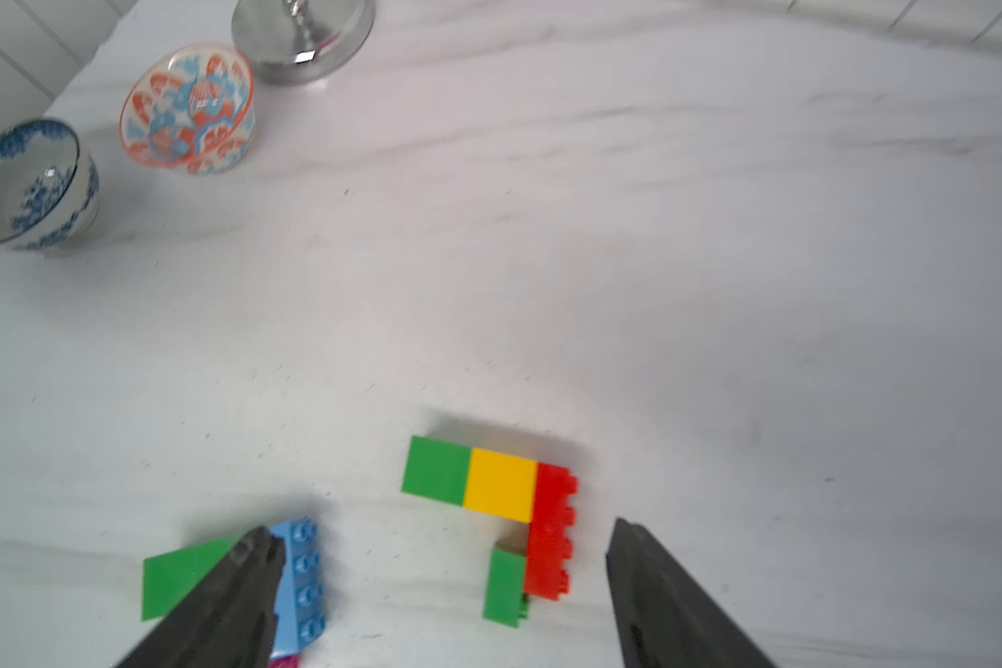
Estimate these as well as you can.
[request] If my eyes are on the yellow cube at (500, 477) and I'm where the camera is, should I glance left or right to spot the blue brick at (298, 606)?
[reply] Left
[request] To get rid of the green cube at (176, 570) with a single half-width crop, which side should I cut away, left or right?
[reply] Left
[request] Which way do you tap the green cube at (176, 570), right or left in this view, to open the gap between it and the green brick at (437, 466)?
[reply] Left
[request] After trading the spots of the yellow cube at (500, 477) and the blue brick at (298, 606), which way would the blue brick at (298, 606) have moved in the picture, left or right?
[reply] Right
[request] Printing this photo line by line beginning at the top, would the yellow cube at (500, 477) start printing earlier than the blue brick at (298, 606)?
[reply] Yes
